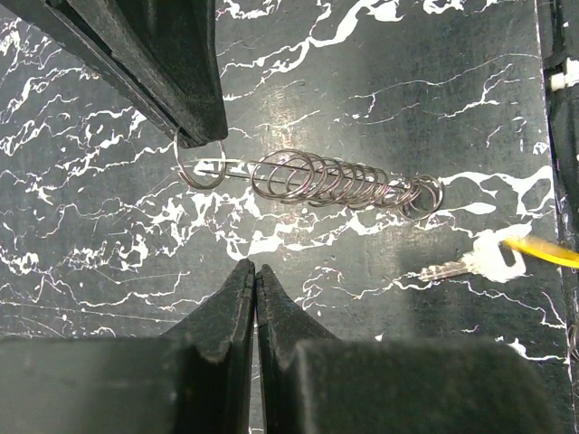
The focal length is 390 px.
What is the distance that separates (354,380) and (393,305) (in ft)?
0.755

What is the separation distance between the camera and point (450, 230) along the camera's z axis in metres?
0.237

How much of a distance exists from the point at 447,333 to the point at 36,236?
45.1 centimetres

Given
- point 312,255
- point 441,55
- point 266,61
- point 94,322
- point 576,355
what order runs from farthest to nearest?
point 94,322
point 266,61
point 312,255
point 441,55
point 576,355

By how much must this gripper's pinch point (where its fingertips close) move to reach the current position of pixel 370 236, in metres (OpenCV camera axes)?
(0.066, -0.006, 0.110)

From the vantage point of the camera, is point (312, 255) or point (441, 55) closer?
point (441, 55)

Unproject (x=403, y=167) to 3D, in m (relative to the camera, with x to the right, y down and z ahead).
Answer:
(0.071, -0.031, 0.251)

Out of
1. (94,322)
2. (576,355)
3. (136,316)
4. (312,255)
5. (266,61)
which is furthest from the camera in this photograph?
(94,322)

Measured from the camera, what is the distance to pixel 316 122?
11.03 inches

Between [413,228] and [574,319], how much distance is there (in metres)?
0.091

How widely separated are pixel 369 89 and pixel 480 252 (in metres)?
0.123

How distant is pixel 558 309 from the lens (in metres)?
0.212

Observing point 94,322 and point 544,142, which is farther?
point 94,322

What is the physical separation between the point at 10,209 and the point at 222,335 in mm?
533

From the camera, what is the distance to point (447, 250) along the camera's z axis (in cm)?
23.7

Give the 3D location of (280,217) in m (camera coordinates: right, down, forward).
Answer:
(-0.007, 0.000, 0.290)

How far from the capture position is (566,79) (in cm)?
21.6

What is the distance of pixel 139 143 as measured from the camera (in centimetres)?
36.6

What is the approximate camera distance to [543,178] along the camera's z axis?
21.7cm

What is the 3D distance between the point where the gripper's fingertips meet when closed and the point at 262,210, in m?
0.151

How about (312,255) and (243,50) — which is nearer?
(312,255)

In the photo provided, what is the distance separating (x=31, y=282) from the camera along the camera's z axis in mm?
448

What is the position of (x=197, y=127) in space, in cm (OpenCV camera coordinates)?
(-2.7, -2.7, 11.5)

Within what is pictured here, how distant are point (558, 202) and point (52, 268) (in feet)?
1.542

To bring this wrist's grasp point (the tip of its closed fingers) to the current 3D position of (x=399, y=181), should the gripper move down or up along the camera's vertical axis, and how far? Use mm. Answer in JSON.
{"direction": "up", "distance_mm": 42}

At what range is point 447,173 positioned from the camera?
0.239 m

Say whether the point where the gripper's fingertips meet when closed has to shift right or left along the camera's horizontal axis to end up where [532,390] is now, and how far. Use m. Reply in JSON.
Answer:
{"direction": "right", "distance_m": 0.033}
